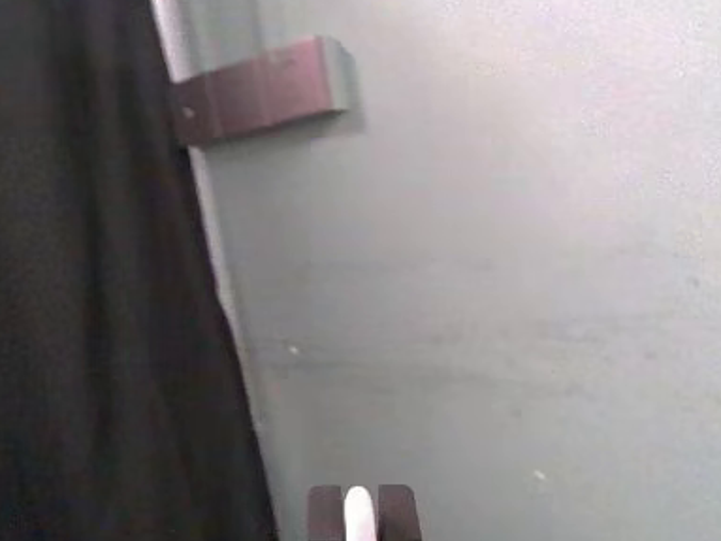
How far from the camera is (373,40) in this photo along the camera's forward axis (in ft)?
2.717

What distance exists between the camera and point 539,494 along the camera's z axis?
0.844 metres

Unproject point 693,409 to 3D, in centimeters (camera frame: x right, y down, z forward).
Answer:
(31.6, 13.2, 73.4)

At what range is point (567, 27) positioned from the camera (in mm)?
713

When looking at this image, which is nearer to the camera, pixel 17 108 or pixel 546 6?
pixel 546 6

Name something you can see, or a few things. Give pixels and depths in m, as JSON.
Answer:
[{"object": "white spoon", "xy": [358, 540], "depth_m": 0.148}, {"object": "pale wall", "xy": [612, 249], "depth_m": 0.740}]

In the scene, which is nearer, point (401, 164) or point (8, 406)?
point (401, 164)

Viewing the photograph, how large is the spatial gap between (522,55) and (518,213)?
161 mm

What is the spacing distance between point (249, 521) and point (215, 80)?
59.8cm

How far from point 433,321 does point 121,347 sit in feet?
1.373

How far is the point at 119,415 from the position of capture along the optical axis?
0.985 meters

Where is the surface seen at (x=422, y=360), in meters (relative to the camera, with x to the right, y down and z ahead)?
(0.072, 0.106, 0.890)

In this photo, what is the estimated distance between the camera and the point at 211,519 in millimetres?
1036

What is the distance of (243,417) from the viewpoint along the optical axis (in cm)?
102.2

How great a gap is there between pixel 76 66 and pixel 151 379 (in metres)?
0.426

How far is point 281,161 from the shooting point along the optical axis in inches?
36.94

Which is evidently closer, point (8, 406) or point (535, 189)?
point (535, 189)

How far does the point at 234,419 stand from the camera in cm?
101.5
